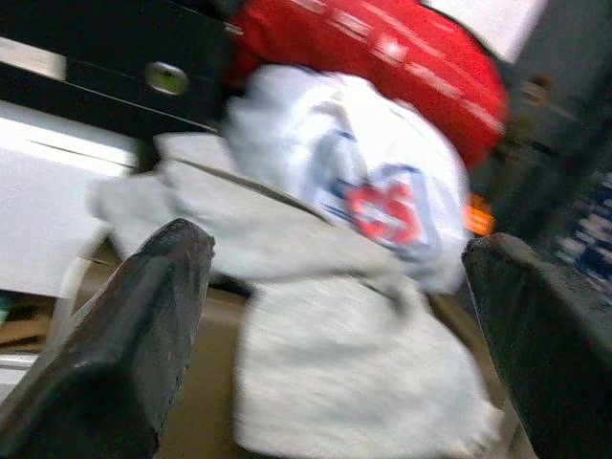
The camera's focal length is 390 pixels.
Of the white plastic bag located at column 359, row 176 and the spot at column 429, row 284, the one sitting further away is the spot at column 429, row 284.
Taking depth into account, the spot at column 229, row 348 and the white plastic bag located at column 359, row 176 are 9.0 inches apart.
The range offset of the spot at column 257, row 209 beyond the spot at column 229, row 348 is 1.8 inches.
The distance between the lens and the spot at column 346, row 282 is 14.1 inches.
Of the two, the spot at column 570, row 309 and the spot at column 436, row 109, the farther is the spot at column 436, row 109.
The distance from the camera to the spot at column 509, row 263 is 3.2 inches.
